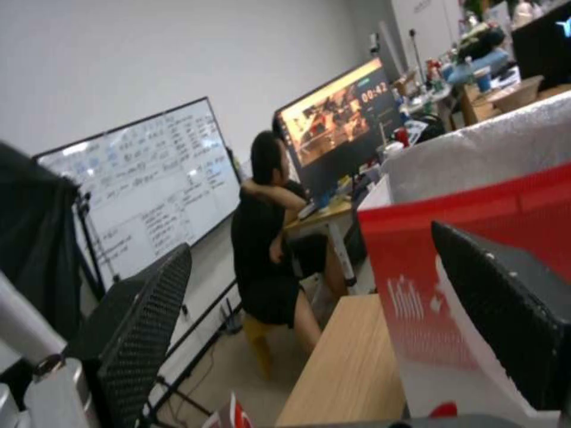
[request] How far into the scene is the spot at pixel (282, 229), counting from the camera (meters)? Tell me briefly.
[reply] The depth is 1.67 m.
[request] How far is it from the spot at pixel (237, 316) over to the spot at pixel (200, 217) (meters)? Tell me briefly.
[reply] About 0.82 m.
[request] The spot at pixel (237, 316) is how far from the camera (meters)? Tell me briefly.
[reply] That's 2.80 m.
[request] At what distance from the camera does the spot at pixel (176, 285) appear (meters)? Tell me briefly.
[reply] About 0.11 m.
[request] How far is the spot at pixel (184, 189) from where the picture was taken (meters)? Tell me briefly.
[reply] I'd estimate 2.40 m.
[request] If I'm looking through this camera, how far away is the spot at pixel (430, 254) (meters)? Tell me briefly.
[reply] The spot at pixel (430, 254) sits about 0.28 m away.
[request] Tell me whether the spot at pixel (200, 217) is closer to the camera than the spot at pixel (126, 183).
[reply] no
[request] If I drew a straight line from the spot at pixel (430, 254) to the spot at pixel (176, 285), how long would it be (meters)? Tell me briefly.
[reply] My estimate is 0.25 m.
